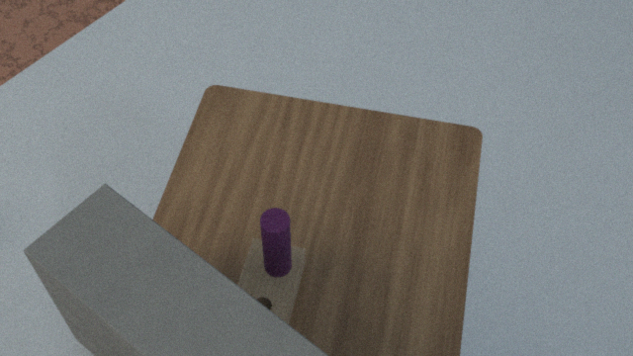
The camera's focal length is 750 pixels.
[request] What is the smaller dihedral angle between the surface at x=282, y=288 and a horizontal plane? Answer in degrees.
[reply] 0 deg
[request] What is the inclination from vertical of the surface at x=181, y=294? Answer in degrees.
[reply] 90 deg
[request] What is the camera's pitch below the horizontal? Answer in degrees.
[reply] 54 deg
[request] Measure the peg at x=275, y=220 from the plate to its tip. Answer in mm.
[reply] 56 mm
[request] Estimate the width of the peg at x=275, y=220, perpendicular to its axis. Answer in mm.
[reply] 19 mm
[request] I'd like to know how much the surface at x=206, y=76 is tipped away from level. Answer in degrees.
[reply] 0 deg
